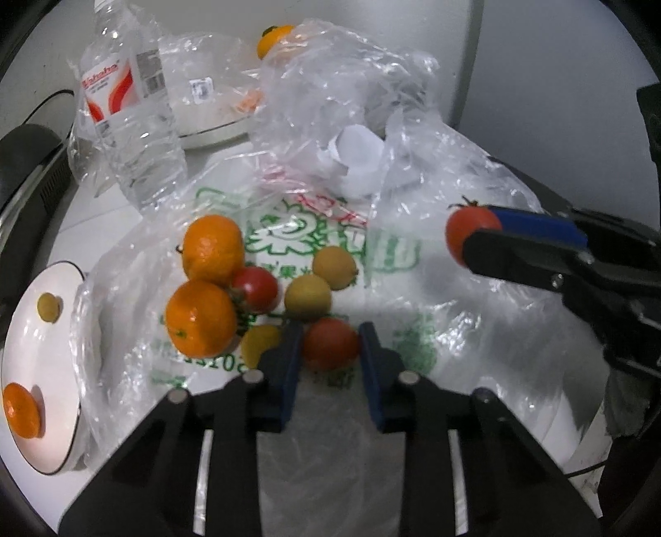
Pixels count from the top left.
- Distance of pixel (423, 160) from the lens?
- ~17.8 centimeters
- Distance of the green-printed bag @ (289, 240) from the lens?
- ~17.8 centimeters
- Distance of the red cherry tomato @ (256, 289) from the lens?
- ~13.0 centimeters
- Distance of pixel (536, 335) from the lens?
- ~11.8 centimeters
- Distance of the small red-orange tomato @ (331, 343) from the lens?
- ~11.0 centimeters
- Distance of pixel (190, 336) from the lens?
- ~10.2 centimeters
